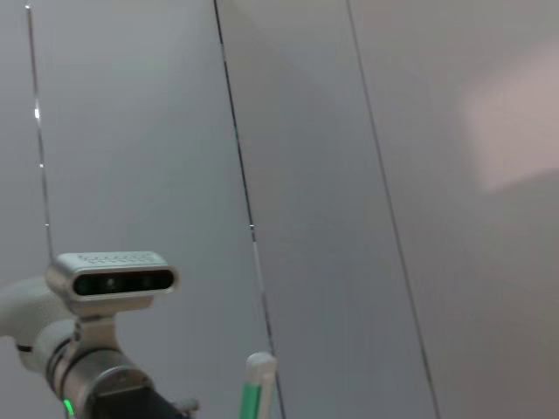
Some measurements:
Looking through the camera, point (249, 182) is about 113.3 centimeters away.
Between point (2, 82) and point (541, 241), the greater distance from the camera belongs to point (2, 82).
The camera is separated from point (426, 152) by 75.7 centimeters.
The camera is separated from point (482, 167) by 68.4 centimeters.
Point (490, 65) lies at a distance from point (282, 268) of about 55.1 centimeters.
